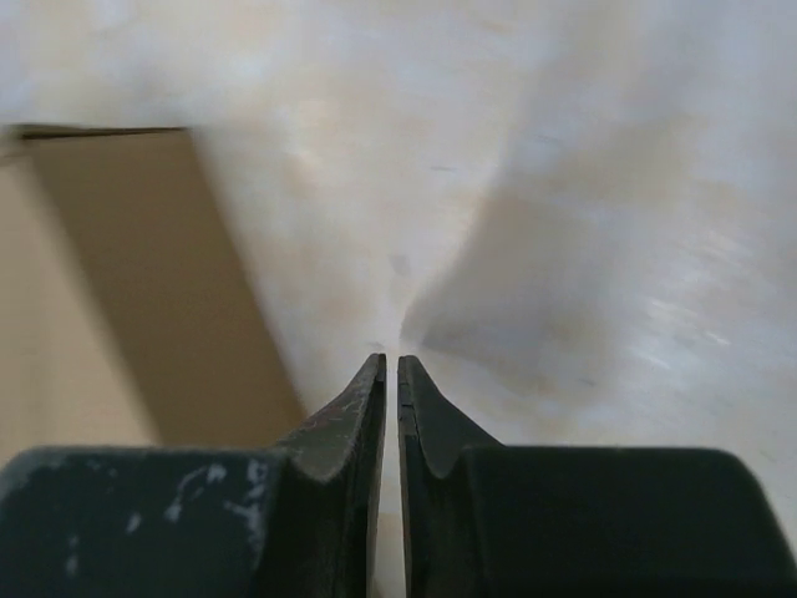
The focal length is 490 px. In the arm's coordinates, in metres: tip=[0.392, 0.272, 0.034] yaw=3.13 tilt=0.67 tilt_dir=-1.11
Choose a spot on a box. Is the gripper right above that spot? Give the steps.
Box: at (137, 341)
Going straight down, the gripper lands at: (402, 351)
Gap right in the image: about -0.060 m
Gap up in the image: about 0.013 m
Image right, in the arm's axes = (cos(yaw), sin(yaw)) = (cos(3.13), sin(3.13)) = (-1.000, 0.012)
Image up, in the arm's axes = (-sin(yaw), cos(yaw)) = (-0.012, -1.000)
Move = gap right * image right + gap up * image up = -0.060 * (-1.000, 0.012) + 0.013 * (-0.012, -1.000) = (0.060, -0.014) m
Goal = tip + move = (0.392, 0.272) + (0.060, -0.014) = (0.452, 0.258) m
Distance to move = sqrt(0.060^2 + (-0.014)^2) = 0.062 m
Lined up (within 0.02 m)? 0.062 >= 0.02, so no
